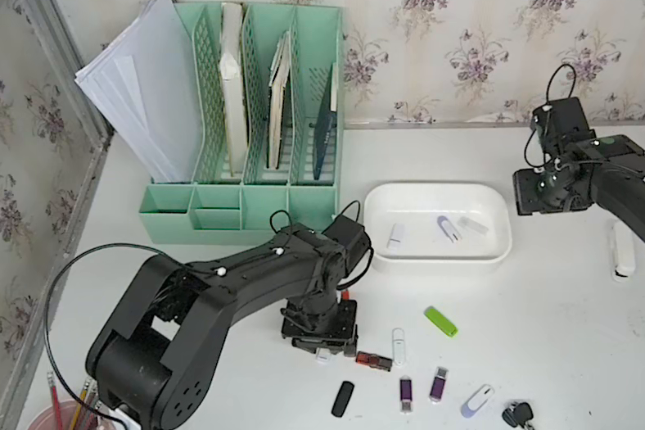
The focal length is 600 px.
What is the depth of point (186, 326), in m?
0.50
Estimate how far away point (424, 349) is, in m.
0.93
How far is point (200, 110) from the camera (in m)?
1.07
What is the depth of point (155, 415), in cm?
49.3
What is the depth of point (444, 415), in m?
0.87
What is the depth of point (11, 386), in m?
0.94
